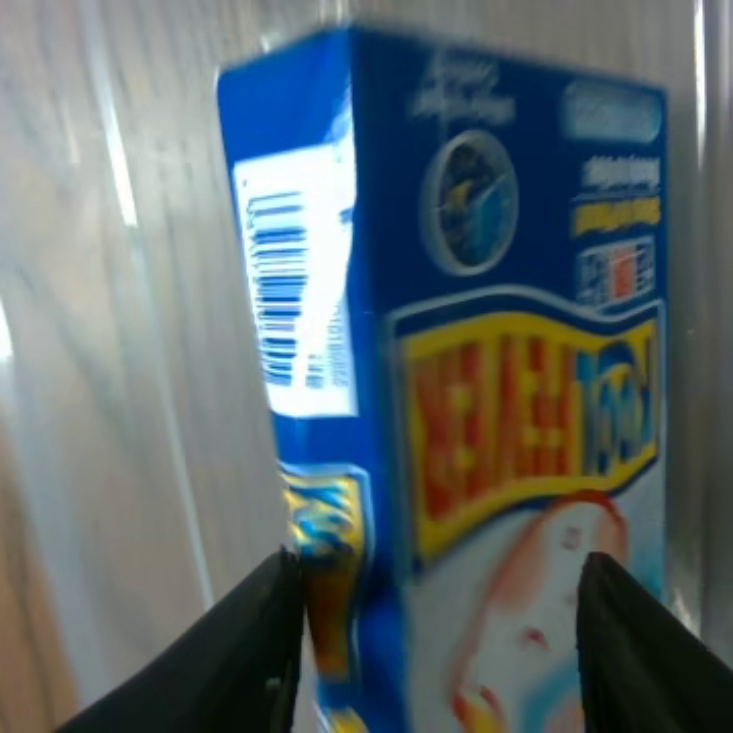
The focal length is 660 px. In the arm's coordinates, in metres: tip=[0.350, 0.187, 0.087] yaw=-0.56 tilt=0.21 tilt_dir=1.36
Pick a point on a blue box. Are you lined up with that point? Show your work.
Blue box: at (448, 165)
Going straight down, the gripper lands at: (438, 606)
Gap right in the image ≈ 0.002 m
Gap up in the image ≈ 0.061 m
Image right, in the arm's axes = (cos(yaw), sin(yaw)) = (cos(-0.56), sin(-0.56)) = (0.847, -0.531)
Image up, in the arm's axes = (-sin(yaw), cos(yaw)) = (0.531, 0.847)
Move = gap right × image right + gap up × image up = 0.002 × (0.847, -0.531) + 0.061 × (0.531, 0.847) = (0.034, 0.051) m
New position = tip + move = (0.350, 0.187) + (0.034, 0.051) = (0.384, 0.238) m
Distance to move = √(0.034² + 0.051²) = 0.061 m
Lined up (within 0.02 m)? 0.061 ≥ 0.02, so no
